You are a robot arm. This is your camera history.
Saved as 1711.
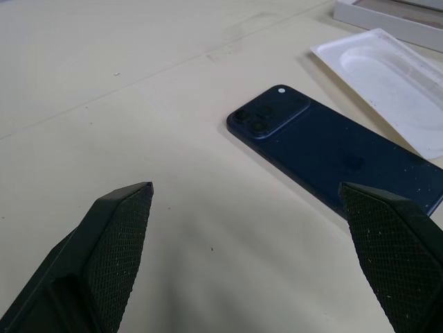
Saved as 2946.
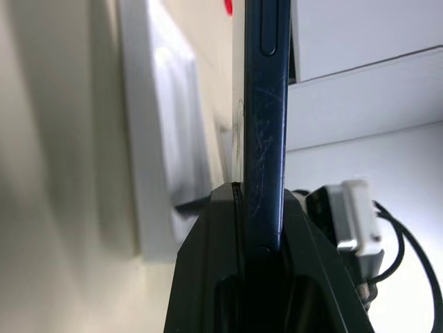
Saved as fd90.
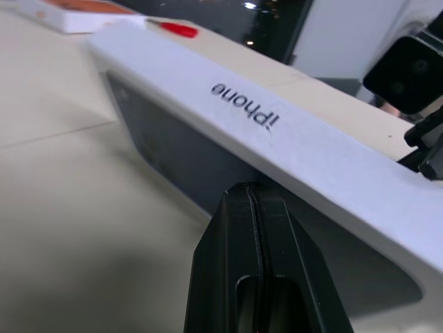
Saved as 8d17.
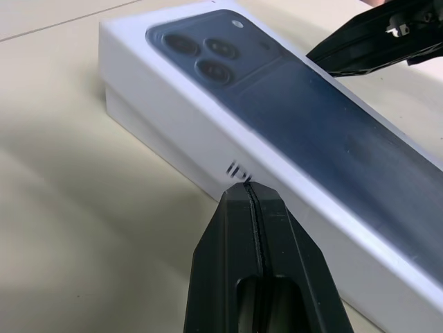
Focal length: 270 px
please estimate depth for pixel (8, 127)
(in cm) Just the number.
11.5
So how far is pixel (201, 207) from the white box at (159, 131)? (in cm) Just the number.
3.6
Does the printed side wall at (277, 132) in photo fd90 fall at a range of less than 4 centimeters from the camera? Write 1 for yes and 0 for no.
0
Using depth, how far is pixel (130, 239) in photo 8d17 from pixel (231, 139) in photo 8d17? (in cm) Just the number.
5.3
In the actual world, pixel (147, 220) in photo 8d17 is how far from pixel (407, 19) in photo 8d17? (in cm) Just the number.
17.1
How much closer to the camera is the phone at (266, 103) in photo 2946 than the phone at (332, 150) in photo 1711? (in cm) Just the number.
13.3
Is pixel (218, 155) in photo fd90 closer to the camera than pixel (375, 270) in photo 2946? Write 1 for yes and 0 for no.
1
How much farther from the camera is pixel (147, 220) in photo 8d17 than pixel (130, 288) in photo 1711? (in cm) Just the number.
2.7
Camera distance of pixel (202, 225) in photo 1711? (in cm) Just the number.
16.8
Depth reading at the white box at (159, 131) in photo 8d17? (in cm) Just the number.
11.0
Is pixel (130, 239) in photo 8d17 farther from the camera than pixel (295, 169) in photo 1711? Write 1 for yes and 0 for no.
0
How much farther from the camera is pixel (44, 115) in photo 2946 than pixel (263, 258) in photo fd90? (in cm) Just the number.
5.2
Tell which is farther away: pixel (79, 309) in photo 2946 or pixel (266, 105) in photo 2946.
pixel (79, 309) in photo 2946
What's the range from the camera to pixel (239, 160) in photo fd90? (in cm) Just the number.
10.1
